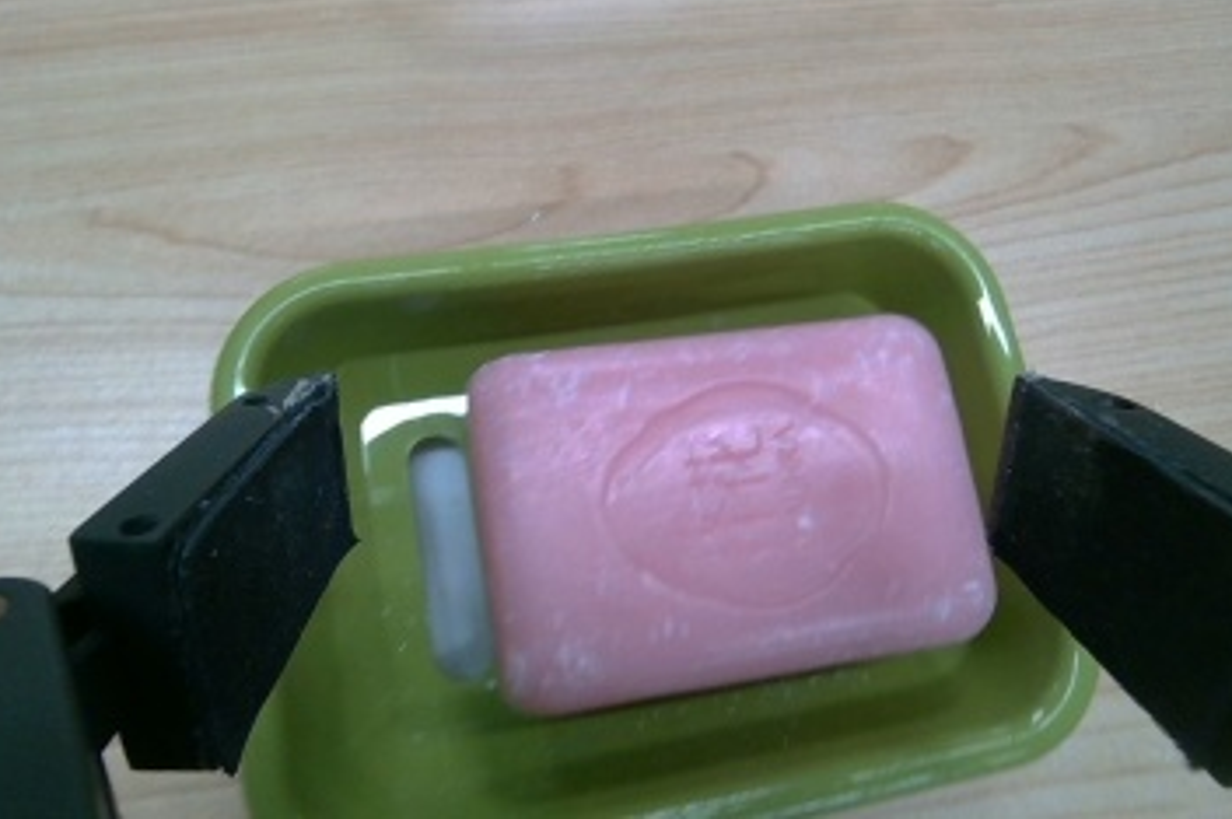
(1) To get to the green dish seen at (383, 740) in this view, which way must the pink soap bar slide, left or right?
a) right b) left
Solution: b)
(2) With fingers that open to 100 mm, is the pink soap bar narrow enough for the gripper to close around it?
a) No b) Yes
Solution: b)
(3) Should the green dish seen at (383, 740) go down or up in the frame in order to reach the pink soap bar?
a) down b) up
Solution: b)
